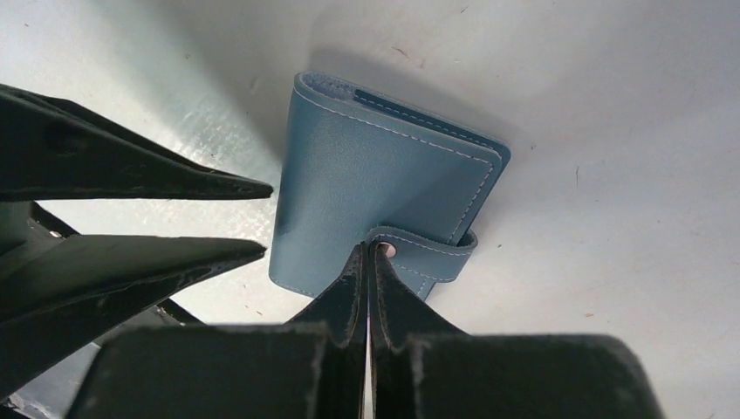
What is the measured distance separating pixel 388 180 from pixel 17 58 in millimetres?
168

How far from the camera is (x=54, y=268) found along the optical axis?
0.103 m

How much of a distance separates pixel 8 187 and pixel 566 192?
15.5 cm

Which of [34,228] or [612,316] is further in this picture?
[34,228]

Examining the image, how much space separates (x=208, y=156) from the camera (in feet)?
0.549

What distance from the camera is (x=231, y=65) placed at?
0.137 m

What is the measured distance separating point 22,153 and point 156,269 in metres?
0.050

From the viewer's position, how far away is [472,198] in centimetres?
12.9

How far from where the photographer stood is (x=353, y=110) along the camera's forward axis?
0.120m

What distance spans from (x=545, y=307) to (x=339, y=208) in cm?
10.9

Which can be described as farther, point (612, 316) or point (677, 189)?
point (612, 316)

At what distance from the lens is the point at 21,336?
0.081 metres

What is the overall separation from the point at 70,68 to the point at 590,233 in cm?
22.1

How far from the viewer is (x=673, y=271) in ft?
0.480

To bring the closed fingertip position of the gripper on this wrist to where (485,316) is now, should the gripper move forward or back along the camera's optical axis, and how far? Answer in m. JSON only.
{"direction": "forward", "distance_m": 0.039}

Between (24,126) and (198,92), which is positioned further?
(198,92)

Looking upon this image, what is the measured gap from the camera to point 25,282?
0.305 feet

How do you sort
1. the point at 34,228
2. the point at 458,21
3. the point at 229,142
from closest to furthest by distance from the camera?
the point at 458,21 → the point at 229,142 → the point at 34,228

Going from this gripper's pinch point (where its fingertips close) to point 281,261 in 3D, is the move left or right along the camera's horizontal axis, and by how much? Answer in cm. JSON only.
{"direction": "left", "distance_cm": 4.1}

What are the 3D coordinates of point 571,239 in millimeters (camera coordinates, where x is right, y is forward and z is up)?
(79, 149, -12)

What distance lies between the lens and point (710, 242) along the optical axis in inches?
5.31

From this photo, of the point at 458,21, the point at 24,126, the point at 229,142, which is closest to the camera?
the point at 24,126

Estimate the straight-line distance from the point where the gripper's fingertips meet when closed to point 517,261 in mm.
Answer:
65

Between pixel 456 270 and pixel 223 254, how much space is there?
0.088 meters

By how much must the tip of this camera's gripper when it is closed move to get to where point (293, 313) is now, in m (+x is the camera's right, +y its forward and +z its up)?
(-0.047, 0.081, -0.047)

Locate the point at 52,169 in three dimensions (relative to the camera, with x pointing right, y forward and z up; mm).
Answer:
(-68, 79, 8)

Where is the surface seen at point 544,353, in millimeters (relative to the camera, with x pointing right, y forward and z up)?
(15, 32, -12)
